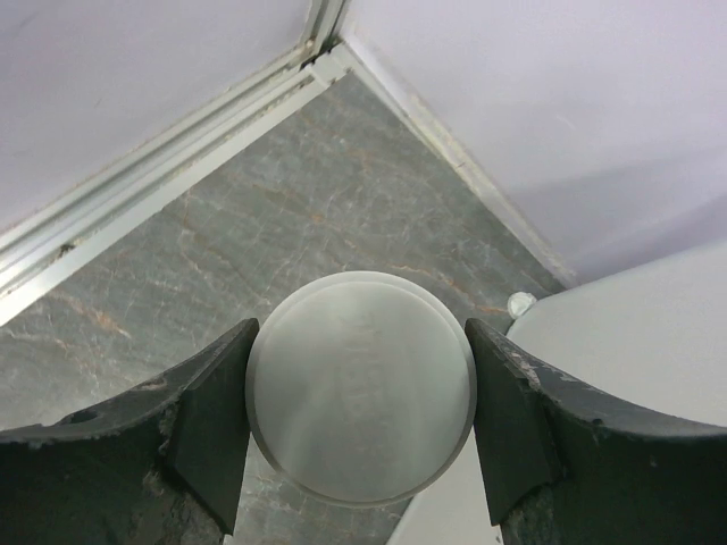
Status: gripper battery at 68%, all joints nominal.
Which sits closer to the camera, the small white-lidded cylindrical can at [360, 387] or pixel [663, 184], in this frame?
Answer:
small white-lidded cylindrical can at [360, 387]
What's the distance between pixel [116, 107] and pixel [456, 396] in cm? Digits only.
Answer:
39
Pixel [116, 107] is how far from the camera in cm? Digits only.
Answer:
37
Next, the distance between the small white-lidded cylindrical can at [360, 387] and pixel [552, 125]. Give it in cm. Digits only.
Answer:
41
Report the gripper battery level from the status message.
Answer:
68%
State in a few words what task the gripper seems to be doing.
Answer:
holding a round-lidded container
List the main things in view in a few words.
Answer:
round-lidded container, black gripper fingers, floor, white walls, metal track, white panel
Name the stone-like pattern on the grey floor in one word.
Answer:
marbled
